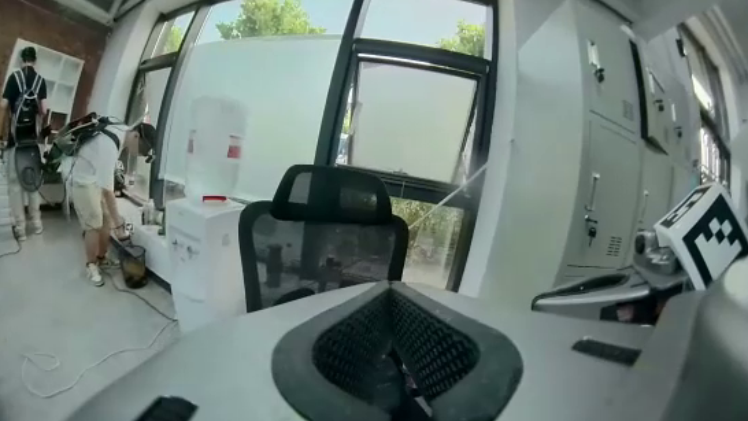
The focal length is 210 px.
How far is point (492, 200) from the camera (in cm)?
94.6
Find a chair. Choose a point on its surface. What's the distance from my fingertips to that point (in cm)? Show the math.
Where the fingertips would meet: pixel (397, 280), depth ~ 11.0 cm
Chair: pixel (326, 246), depth ~ 57.0 cm
Forward = object depth - fingertip depth = 57.0 - 11.0 = 46.0 cm
Right of the fingertips ~ -17.1 cm
Down from the fingertips ~ 12.3 cm
Distance = sqrt(forward**2 + right**2 + down**2) = sqrt(46.0**2 + (-17.1)**2 + 12.3**2) = 50.6 cm
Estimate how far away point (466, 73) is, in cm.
113.0
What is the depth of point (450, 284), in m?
1.149
